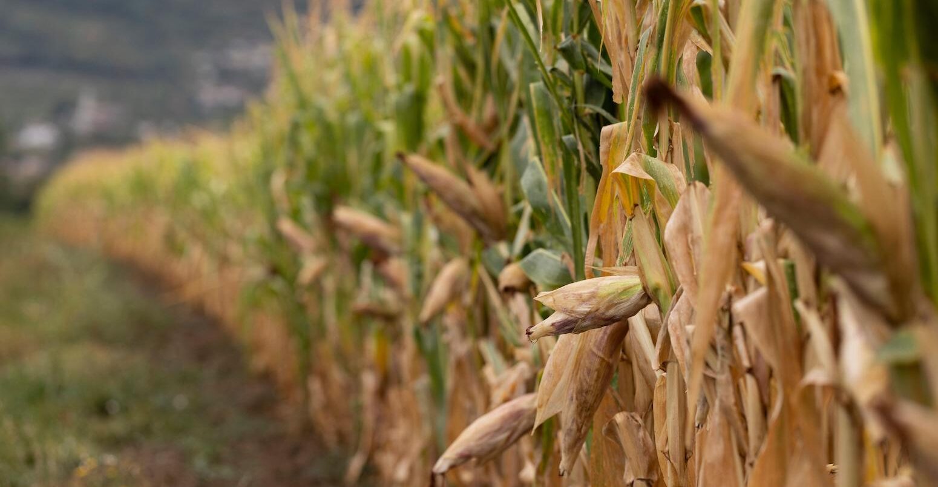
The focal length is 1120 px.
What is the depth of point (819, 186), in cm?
112.3
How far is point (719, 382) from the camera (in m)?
1.42
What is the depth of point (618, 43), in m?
1.63
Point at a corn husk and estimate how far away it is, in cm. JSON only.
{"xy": [489, 435], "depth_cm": 190.6}
